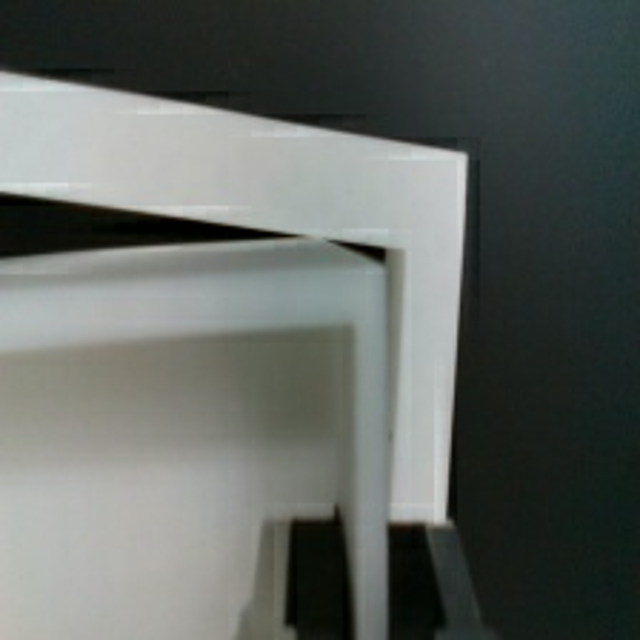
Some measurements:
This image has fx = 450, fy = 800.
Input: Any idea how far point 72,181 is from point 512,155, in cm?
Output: 16.1 cm
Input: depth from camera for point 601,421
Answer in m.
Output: 0.196 m
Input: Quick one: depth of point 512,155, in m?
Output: 0.184 m
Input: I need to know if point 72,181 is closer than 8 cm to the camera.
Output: No
